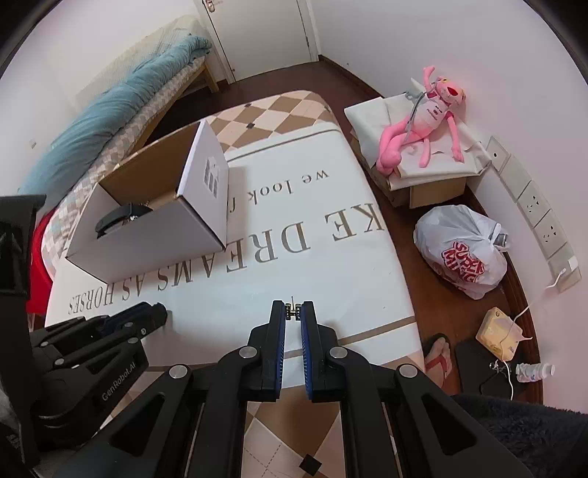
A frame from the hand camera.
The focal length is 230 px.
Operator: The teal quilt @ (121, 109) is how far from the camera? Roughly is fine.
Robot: 50cm.
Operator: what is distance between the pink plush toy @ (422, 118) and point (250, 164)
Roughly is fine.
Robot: 61cm.
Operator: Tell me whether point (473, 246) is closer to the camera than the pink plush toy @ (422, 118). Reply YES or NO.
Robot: YES.
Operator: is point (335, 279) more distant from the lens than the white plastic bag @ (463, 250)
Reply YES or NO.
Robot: NO.
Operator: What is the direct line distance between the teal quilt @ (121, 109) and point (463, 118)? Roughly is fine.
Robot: 113cm.
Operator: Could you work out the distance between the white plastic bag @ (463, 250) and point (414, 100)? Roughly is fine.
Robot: 56cm.
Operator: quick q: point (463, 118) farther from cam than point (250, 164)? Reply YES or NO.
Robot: YES.
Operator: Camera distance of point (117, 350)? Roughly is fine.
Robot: 9cm.
